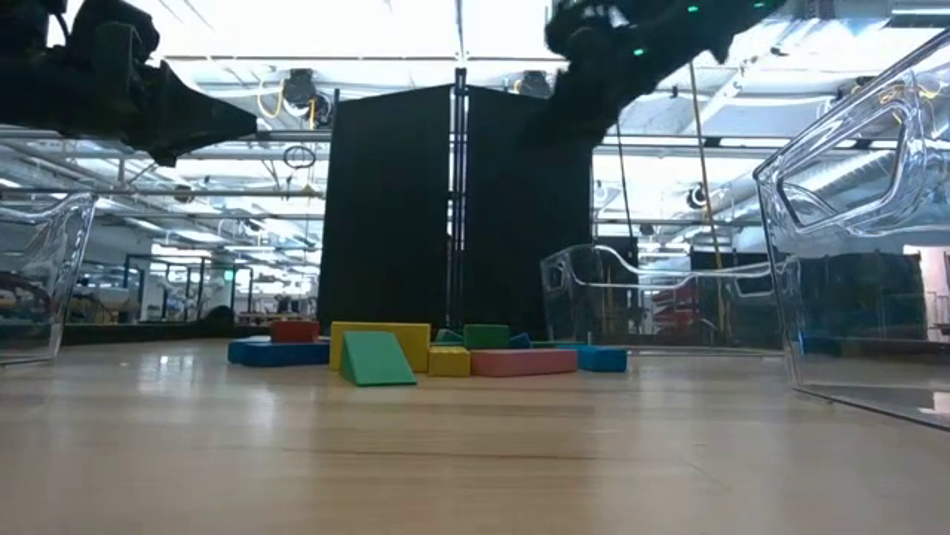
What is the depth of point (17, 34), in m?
0.38
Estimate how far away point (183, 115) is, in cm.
40.4
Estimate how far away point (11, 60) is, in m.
0.36
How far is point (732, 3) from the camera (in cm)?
42.9
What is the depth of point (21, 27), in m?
0.38
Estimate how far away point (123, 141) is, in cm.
41.7
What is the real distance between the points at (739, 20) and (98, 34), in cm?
51.8
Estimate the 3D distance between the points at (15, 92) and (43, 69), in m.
0.03
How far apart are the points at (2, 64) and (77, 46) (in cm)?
5.0
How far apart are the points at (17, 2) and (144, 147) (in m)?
0.13
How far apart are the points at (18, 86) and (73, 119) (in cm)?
3.6
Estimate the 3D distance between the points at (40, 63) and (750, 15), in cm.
59.3
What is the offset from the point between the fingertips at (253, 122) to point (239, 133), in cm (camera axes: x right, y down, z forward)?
-1.3, 0.9, 0.2
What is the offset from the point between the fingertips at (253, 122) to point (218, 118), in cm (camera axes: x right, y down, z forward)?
-1.7, 0.4, -2.8
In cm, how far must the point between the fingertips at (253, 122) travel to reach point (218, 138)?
3.4
